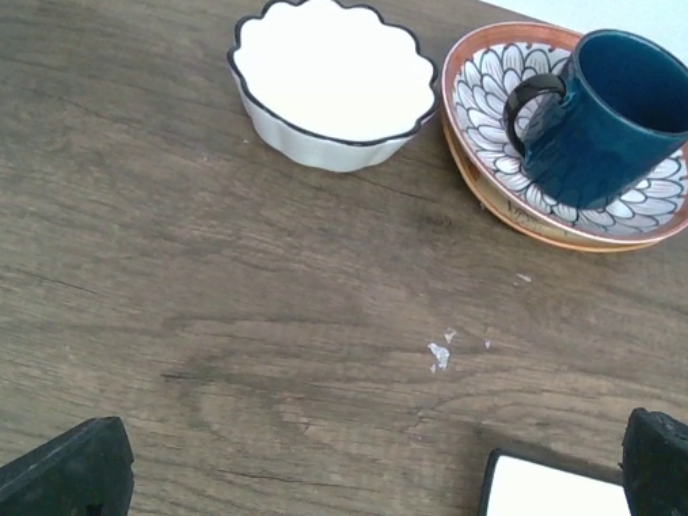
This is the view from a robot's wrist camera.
Only counting the approach direction, the dark blue mug at [586, 136] is forward of the fingertip plane by 25 cm.
With respect to the gripper tips, the lateral displacement of the dark blue mug at [586, 136] is 13 cm to the right.
To face the small white scalloped bowl at [335, 82] head-on, the hand should translate 3 cm to the left and 2 cm up.
The approach-axis offset between the TCP and the small white scalloped bowl at [335, 82] is 33 cm.
